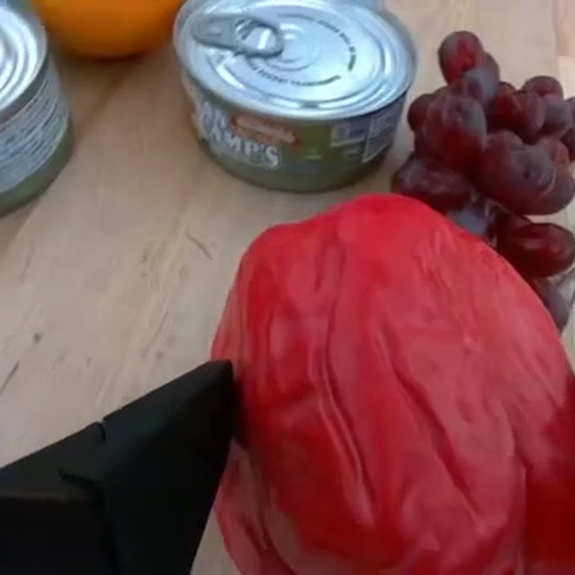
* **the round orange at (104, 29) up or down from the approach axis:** up
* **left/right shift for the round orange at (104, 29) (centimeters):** left 9.7
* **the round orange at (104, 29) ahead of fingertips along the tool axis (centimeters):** 10.1
